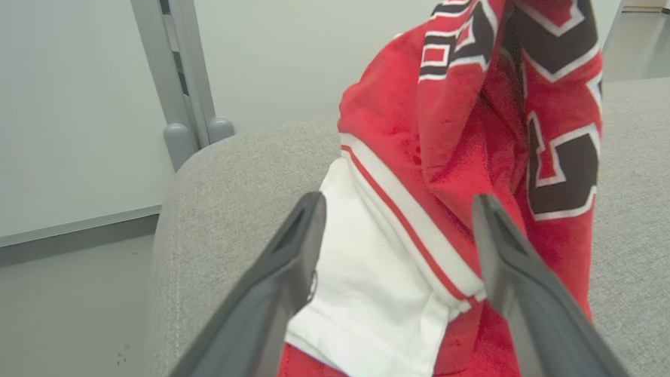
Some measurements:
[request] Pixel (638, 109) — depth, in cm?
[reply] 43.3cm
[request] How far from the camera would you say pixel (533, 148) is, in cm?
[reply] 13.8cm
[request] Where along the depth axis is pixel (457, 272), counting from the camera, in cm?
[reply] 14.3cm
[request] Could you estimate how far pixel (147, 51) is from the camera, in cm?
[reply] 58.6cm
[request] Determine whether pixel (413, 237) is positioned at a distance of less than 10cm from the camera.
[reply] Nope
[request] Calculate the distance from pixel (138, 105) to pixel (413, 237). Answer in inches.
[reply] 23.8in
